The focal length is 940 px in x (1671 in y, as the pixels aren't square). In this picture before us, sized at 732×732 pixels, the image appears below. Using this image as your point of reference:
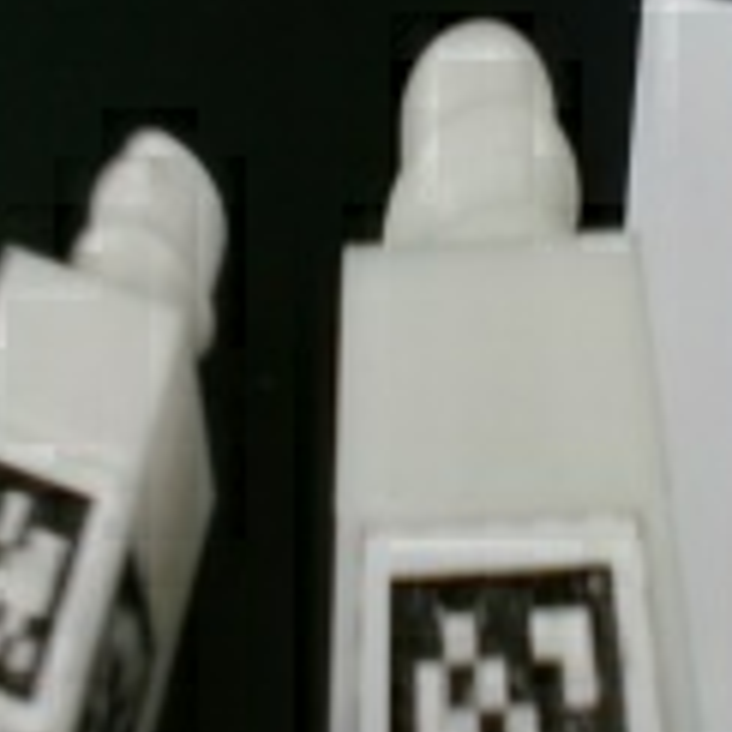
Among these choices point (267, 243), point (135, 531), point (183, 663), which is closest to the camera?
point (135, 531)

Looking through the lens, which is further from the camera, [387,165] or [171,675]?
[387,165]

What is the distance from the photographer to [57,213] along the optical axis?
205mm

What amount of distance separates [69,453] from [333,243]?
0.223 feet

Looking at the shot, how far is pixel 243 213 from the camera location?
205 millimetres

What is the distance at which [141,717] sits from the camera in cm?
15.9

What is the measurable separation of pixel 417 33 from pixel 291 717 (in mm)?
101

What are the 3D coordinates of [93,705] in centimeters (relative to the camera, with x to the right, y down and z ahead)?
(-3.9, 2.8, 14.3)

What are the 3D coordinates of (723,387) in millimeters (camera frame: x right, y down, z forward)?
(72, 2, 186)

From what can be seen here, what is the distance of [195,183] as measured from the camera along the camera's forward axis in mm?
178

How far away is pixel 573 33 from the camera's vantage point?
0.223m

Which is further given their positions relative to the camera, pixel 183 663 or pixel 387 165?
pixel 387 165

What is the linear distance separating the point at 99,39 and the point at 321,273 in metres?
0.066

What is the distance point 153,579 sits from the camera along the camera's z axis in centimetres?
15.7

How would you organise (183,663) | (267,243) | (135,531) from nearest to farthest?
(135,531) → (183,663) → (267,243)

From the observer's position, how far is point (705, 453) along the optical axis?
7.11 inches

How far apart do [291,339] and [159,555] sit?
0.044m

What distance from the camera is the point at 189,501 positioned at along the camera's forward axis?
16.8 cm

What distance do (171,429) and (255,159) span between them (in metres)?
0.063

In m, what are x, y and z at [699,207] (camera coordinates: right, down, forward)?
(0.073, -0.020, 0.203)

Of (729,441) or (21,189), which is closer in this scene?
(729,441)

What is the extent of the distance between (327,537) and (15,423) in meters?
0.055

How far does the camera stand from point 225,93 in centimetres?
21.7
